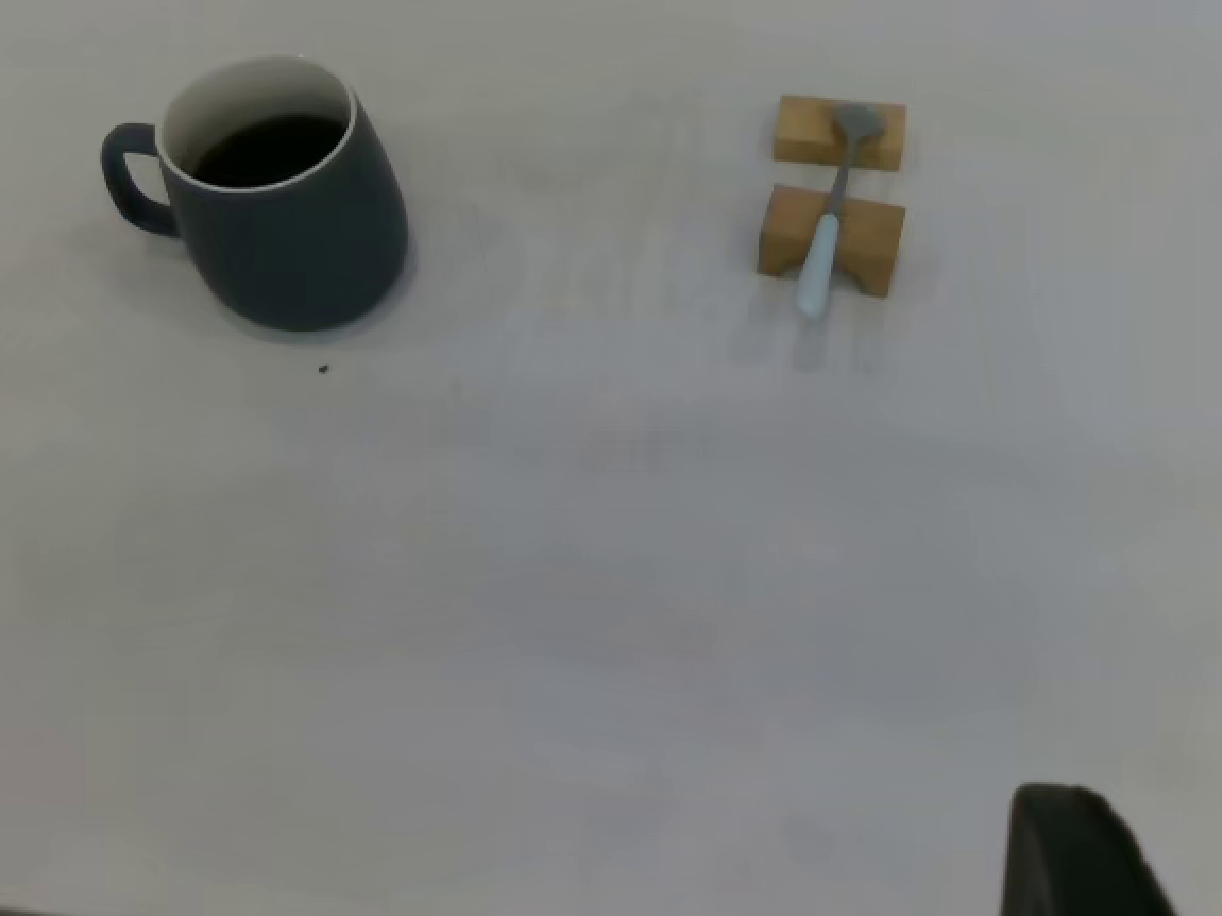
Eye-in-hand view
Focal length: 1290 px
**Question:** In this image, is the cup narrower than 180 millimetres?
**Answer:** yes

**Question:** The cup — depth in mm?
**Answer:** 504 millimetres

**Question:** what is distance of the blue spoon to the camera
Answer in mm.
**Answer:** 558 millimetres

